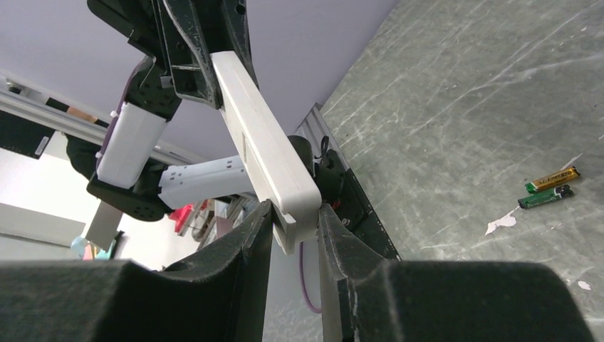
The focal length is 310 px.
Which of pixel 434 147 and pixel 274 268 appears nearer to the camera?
pixel 434 147

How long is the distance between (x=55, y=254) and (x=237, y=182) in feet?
10.64

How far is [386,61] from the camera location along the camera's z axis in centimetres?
60.8

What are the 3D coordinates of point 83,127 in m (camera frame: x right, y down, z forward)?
(-0.502, -0.095, 0.686)

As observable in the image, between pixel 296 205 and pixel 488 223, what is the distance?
0.28m

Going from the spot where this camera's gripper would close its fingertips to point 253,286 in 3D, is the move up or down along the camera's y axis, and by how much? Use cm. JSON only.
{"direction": "down", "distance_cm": 1.8}

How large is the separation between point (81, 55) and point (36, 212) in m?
2.83

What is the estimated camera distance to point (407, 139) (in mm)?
481

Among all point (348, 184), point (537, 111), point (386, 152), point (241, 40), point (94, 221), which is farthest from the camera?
point (94, 221)

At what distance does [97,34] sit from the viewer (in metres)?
0.61

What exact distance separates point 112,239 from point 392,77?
2.719ft

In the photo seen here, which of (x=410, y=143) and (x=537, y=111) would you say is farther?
(x=410, y=143)

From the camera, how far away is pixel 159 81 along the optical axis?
349mm

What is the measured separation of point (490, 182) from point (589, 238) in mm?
102

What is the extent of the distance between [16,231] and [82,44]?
9.984ft

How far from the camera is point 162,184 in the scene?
514mm

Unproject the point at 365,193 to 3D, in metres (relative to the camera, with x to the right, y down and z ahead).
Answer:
(0.096, 0.040, 0.512)

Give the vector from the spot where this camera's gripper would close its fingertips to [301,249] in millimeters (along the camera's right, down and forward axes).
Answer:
(-6, 134, 446)

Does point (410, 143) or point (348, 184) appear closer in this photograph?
point (410, 143)

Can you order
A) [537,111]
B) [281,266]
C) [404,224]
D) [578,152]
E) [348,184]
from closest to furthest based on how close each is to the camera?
[578,152] → [537,111] → [404,224] → [348,184] → [281,266]

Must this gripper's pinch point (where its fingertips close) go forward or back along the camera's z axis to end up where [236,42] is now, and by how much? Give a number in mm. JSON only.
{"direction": "forward", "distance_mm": 76}

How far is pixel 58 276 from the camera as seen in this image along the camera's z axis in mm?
33

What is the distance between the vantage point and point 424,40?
53.4cm

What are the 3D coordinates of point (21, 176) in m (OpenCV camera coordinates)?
(-2.423, 0.058, 2.591)

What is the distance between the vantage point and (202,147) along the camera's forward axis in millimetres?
799

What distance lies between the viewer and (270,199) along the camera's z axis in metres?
0.14

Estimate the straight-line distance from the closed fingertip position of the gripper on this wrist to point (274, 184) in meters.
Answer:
0.02
